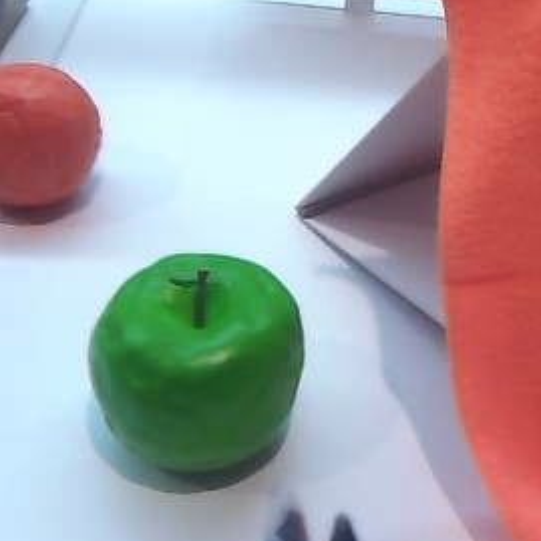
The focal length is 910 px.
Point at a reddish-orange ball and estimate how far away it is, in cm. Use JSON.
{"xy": [25, 129], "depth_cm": 43.2}
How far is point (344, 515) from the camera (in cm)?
35.0
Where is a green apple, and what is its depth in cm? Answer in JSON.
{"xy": [198, 340], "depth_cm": 32.5}
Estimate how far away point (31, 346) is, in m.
0.40
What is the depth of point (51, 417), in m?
0.37
